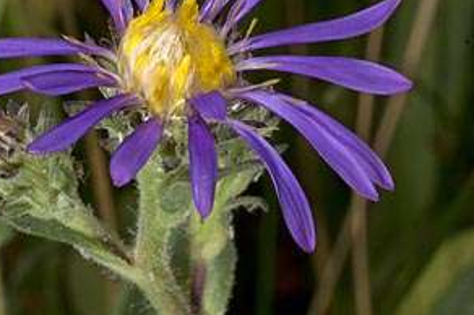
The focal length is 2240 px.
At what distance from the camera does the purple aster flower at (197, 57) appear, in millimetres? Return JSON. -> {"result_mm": 207}
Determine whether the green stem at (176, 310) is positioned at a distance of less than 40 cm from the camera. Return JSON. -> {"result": true}
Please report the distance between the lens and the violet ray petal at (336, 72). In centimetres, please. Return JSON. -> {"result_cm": 19.5}
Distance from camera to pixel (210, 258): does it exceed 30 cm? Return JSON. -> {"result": false}
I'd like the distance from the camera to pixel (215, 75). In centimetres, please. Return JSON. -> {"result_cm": 20.8}
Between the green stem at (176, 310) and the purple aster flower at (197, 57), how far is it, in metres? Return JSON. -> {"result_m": 0.024}
